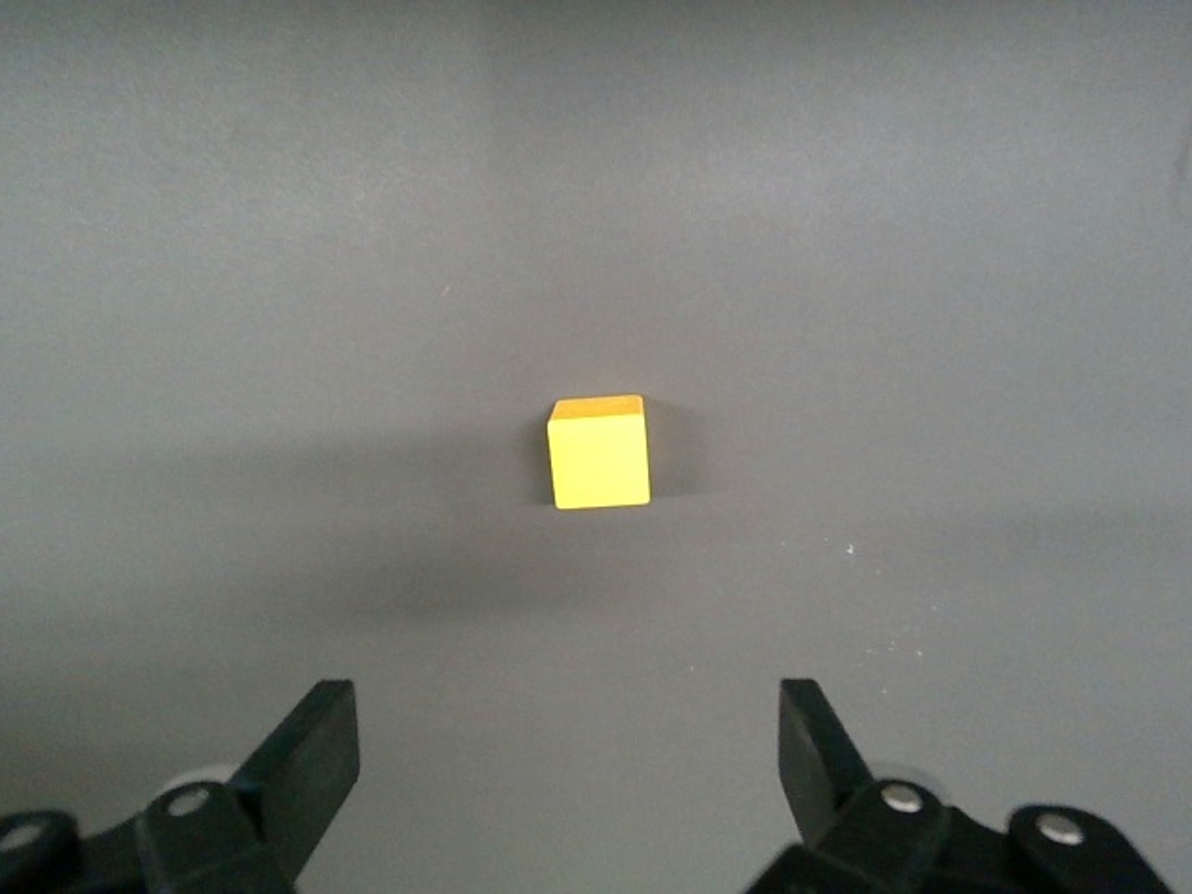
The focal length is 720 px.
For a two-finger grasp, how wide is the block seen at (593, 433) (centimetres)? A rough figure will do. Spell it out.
five centimetres
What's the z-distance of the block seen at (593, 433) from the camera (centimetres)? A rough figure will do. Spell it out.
thirty-seven centimetres
